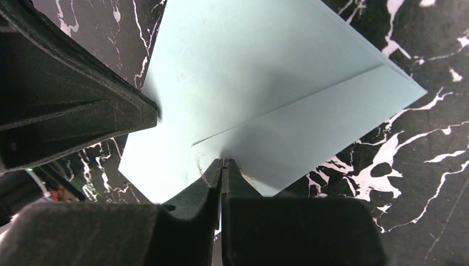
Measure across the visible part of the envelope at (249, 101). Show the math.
Actual span ≈ 13.7 cm
Edges: (155, 101), (413, 101)
Apparent span = 413 - 155 = 258 px
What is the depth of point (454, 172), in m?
0.093
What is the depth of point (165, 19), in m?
0.123
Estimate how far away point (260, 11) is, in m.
0.098
